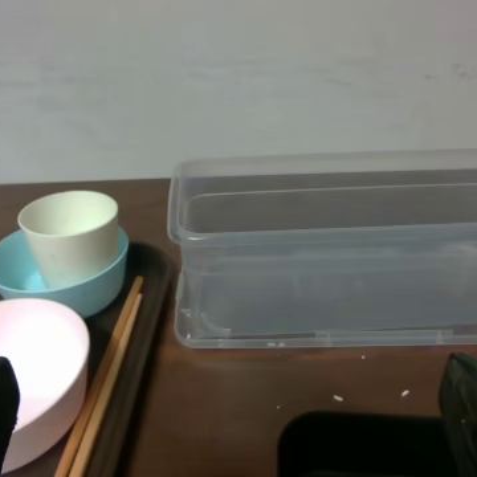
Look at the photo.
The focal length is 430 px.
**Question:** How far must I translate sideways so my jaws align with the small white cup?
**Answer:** left 13.1 cm

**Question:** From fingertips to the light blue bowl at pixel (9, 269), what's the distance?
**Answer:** around 32.5 cm

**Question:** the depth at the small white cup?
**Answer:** around 37.0 cm

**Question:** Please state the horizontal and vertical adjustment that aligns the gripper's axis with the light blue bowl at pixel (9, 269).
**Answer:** left 18.1 cm, down 10.7 cm

